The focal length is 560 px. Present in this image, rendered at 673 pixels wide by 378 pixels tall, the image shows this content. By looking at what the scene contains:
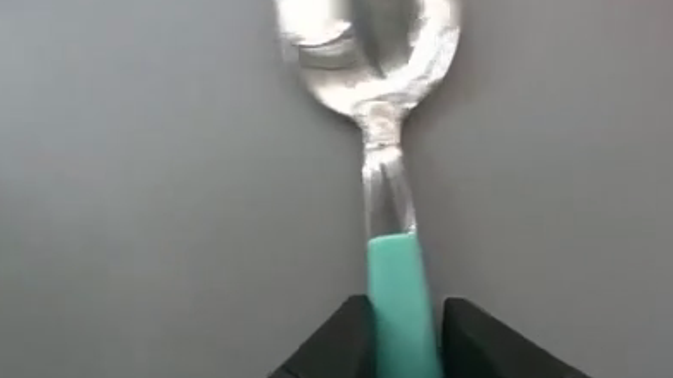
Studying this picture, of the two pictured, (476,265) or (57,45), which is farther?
(57,45)

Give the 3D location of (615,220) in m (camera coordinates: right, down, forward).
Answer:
(0.054, 0.006, 0.106)

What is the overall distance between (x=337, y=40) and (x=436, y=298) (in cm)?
5.7

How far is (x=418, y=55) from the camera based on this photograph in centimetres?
11.6

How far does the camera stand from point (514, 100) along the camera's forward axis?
0.12 meters

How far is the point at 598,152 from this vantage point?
0.361 feet

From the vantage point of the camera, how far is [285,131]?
122 mm

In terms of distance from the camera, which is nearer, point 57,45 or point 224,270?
point 224,270

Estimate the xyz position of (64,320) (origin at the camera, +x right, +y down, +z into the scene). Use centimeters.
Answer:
(-5.8, 2.8, 11.9)

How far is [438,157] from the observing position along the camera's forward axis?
11.5cm

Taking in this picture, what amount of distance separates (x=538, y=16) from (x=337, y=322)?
79mm

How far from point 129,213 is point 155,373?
35mm

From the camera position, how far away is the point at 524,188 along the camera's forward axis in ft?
0.36

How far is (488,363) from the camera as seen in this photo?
74 mm

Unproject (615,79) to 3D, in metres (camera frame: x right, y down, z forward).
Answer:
(0.058, -0.023, 0.114)

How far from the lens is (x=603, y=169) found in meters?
0.11

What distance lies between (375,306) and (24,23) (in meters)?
0.11

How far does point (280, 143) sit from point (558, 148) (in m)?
0.06

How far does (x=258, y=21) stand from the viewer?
13.2cm
